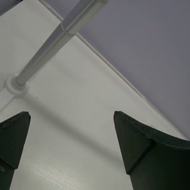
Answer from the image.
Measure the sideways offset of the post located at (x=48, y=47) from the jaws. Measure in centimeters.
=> Left: 3.4 centimetres
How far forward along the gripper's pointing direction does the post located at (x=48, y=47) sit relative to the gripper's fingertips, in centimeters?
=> 11.1 centimetres
